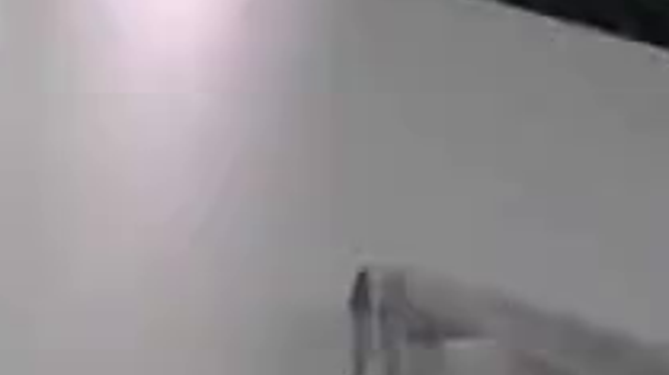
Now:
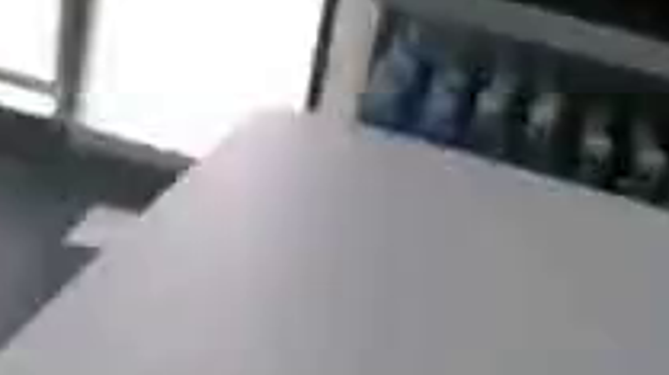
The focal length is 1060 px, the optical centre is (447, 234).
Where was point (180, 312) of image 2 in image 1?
[50, 40]
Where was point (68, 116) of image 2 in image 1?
hidden
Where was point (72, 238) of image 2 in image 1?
hidden
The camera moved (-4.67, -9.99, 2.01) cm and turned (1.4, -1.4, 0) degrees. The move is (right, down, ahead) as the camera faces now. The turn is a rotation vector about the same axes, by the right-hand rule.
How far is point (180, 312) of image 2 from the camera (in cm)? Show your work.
Same point in image 1: (50, 40)
Lens distortion: small
Without the rotation = (50, 40) rotated by (-1.4, 1.4, 0) degrees = (81, 68)
Disparity in y = 68 - 312 = -244 px
Pixels from centre = 68 - 234 = -166 px
Depth = (focal length × move down - pixels from centre × move ahead) / disparity = (1060 × (-9.99) - (-166) × 2.01) / (-244) = (-10589.4 - (-333.66)) / (-244) = -10255.74 / (-244) = 42.0 cm
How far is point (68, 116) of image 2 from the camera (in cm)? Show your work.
Same point in image 1: hidden, so can't triangulate
Estimated depth ≈ 216.5 cm
